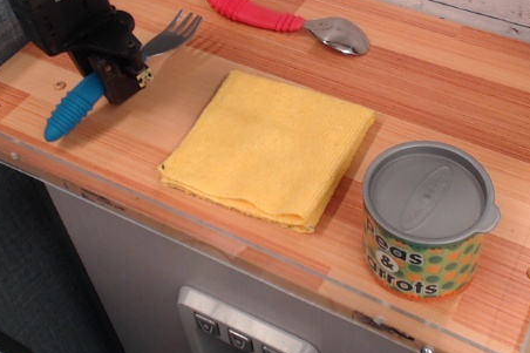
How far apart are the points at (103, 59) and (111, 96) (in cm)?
3.6
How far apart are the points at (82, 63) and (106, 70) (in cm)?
5.0
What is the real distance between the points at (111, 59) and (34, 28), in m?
0.048
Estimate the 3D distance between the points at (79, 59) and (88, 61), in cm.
0.8
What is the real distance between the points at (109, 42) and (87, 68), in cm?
7.3
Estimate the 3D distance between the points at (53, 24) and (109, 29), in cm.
3.3
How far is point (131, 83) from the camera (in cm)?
47.0
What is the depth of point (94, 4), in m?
0.420
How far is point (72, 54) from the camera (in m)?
0.465
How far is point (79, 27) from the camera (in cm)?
42.1
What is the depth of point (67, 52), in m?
0.466
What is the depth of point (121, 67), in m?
0.435
